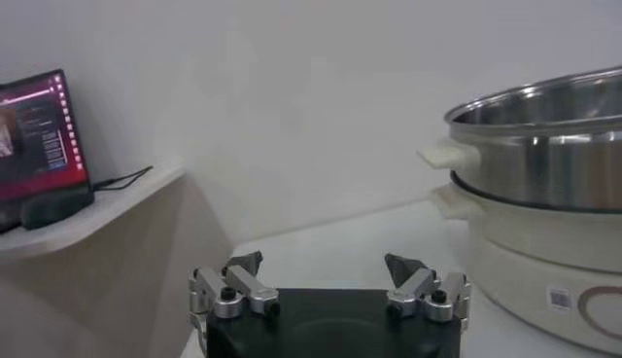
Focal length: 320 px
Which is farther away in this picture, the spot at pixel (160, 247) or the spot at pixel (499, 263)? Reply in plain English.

The spot at pixel (160, 247) is further away.

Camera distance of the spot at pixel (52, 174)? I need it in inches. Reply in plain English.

Roughly 27.0 inches from the viewpoint.

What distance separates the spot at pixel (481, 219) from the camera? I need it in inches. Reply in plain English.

Estimated at 12.2 inches.

